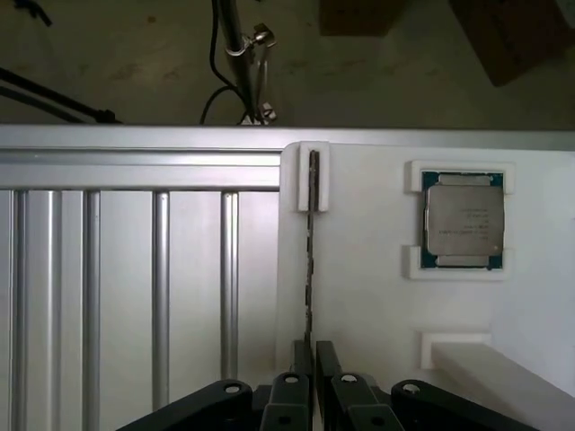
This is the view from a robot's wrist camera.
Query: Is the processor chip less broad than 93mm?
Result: yep
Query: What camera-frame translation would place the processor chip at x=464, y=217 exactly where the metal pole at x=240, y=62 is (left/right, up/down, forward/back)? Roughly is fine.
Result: left: 147mm, up: 178mm and forward: 213mm
